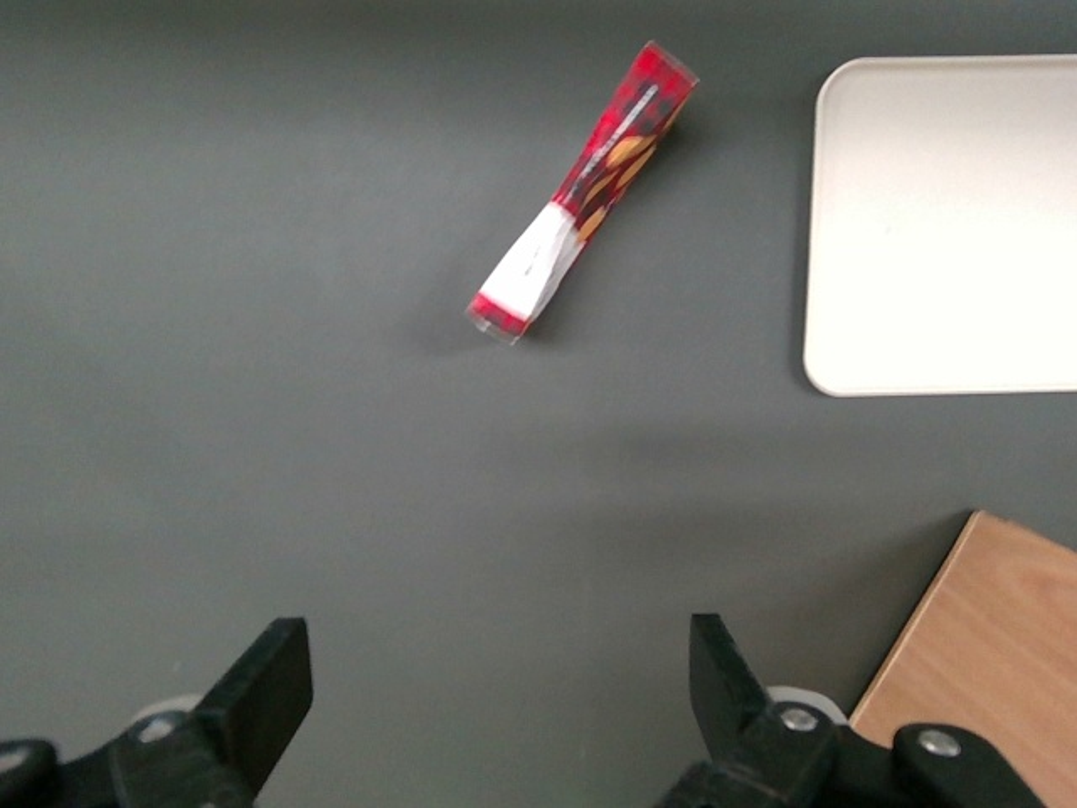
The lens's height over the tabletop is 0.550 m.
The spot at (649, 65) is 0.106 m above the tabletop.
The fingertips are 0.399 m off the tabletop.
